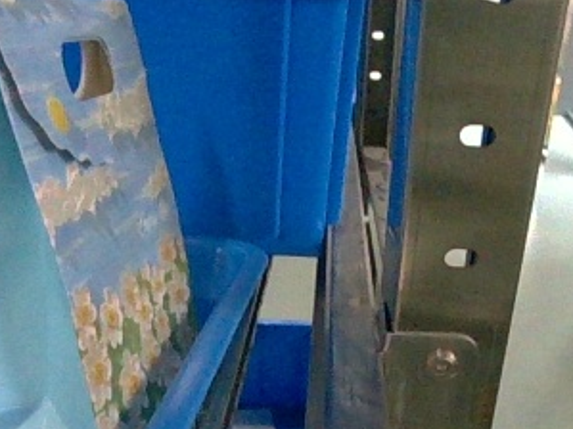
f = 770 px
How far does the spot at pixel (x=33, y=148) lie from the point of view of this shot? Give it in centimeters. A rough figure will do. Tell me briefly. Seen from the camera, the spot at pixel (x=33, y=148) lies at a depth of 22 cm.
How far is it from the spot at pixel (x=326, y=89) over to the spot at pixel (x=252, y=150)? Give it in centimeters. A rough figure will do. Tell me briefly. From the spot at pixel (x=326, y=89) to the spot at pixel (x=252, y=150) it is 5 cm.
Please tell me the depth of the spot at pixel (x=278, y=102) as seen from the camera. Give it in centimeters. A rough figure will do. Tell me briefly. The spot at pixel (x=278, y=102) appears at a camera distance of 43 cm.
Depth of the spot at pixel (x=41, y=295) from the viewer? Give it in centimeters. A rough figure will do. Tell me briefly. In this image, the depth of the spot at pixel (x=41, y=295) is roughly 24 cm.
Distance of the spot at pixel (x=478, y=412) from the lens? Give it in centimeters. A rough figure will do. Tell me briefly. The spot at pixel (x=478, y=412) lies at roughly 32 cm from the camera.
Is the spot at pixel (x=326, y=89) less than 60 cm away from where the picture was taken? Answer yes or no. Yes.
